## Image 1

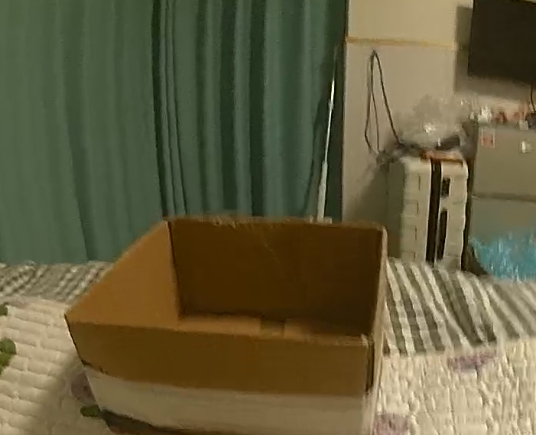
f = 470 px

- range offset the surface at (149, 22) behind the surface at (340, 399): 1.83 m
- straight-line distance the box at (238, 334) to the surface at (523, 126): 1.82 m
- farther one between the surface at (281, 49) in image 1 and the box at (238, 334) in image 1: The surface at (281, 49) in image 1
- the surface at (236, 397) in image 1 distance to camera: 0.29 m
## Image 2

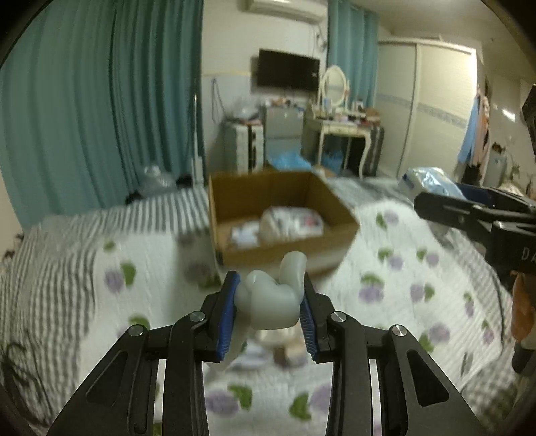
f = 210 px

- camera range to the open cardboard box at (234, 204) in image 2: 0.42 m
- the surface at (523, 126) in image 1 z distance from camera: 1.71 m
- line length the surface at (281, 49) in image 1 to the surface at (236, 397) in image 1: 2.13 m
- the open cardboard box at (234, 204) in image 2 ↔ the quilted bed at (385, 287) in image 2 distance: 0.34 m
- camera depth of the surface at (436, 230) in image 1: 1.80 m
